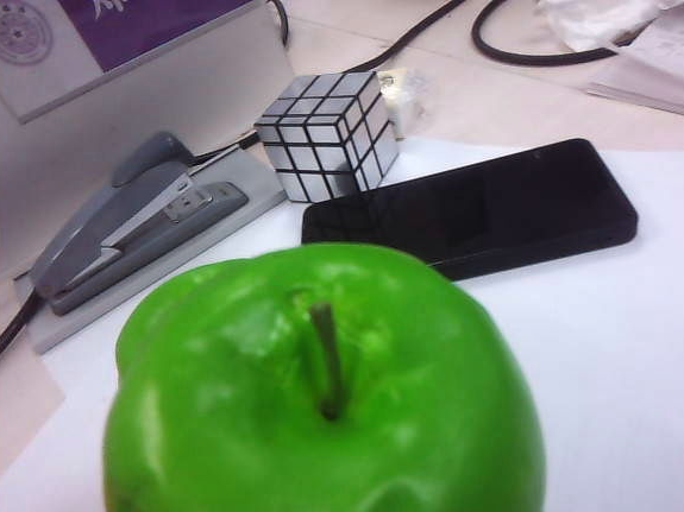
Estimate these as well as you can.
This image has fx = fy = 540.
1. Is the black-and-white grid cube at (325, 133) thinner than 100 mm across? True or false?
True.
2. With respect to the black phone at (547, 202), is the black-and-white grid cube at (325, 133) on the right or the left as seen in the photo?
Left.
